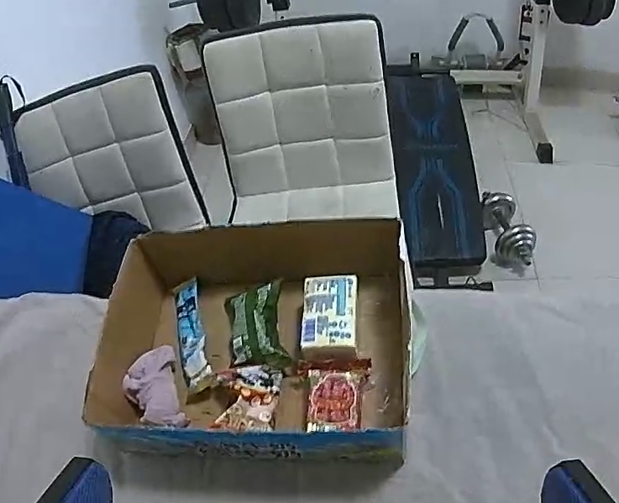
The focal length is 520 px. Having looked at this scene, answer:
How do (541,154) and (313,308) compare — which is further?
(541,154)

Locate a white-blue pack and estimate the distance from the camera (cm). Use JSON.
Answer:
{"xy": [331, 314], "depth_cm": 59.4}

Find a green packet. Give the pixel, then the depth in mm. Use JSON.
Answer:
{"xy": [254, 324], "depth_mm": 611}

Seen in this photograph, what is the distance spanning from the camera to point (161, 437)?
495 mm

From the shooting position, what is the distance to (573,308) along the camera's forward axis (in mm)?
605

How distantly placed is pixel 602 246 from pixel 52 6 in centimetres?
185.8

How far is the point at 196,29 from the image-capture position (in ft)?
6.590

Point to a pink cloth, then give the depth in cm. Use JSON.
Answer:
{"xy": [154, 386], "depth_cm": 57.8}

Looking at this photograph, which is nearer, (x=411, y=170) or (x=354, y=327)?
(x=354, y=327)

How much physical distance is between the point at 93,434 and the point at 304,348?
29.4 centimetres

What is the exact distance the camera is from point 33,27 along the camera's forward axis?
1.133 meters

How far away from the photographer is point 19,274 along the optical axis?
956 millimetres

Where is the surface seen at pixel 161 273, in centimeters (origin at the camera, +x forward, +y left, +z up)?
(69.3, 20.3, -2.7)

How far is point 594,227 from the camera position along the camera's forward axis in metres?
1.619

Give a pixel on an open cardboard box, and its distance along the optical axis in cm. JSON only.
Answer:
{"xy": [243, 244], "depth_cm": 64.5}

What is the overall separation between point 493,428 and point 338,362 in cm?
19.2

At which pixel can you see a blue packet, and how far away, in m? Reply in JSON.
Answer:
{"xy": [192, 342], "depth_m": 0.636}

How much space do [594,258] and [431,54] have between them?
1154 millimetres

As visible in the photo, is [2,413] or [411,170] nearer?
[2,413]

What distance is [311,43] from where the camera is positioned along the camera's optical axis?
3.517 feet

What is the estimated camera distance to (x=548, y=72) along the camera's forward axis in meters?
2.176

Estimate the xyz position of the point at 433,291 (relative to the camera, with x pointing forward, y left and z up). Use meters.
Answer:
(0.651, -0.160, -0.050)
